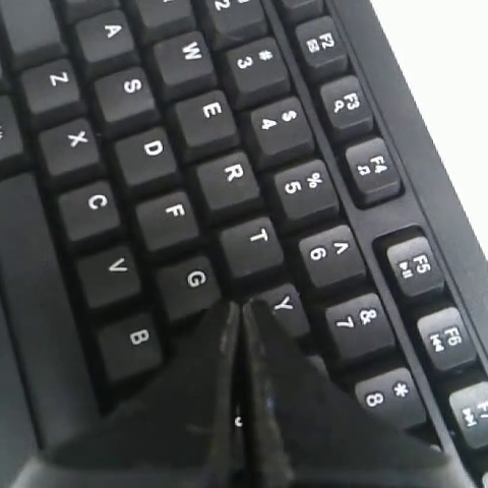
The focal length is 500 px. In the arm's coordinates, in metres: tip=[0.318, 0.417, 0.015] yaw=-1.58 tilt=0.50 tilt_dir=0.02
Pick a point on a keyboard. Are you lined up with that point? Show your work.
Keyboard: pixel (131, 163)
Spot straight below the gripper: (240, 361)
Offset right in the image ≈ -0.029 m
Offset up in the image ≈ 0.052 m
Image right, in the arm's axes = (cos(yaw), sin(yaw)) = (cos(-1.58), sin(-1.58)) = (-0.009, -1.000)
Image up, in the arm's axes = (-sin(yaw), cos(yaw)) = (1.000, -0.009)
Move = offset right × image right + offset up × image up = -0.029 × (-0.009, -1.000) + 0.052 × (1.000, -0.009) = (0.052, 0.029) m
Goal = tip + move = (0.318, 0.417) + (0.052, 0.029) = (0.370, 0.446) m
Distance to move = √(0.052² + 0.029²) = 0.060 m
Lined up (within 0.02 m)? 0.060 ≥ 0.02, so no
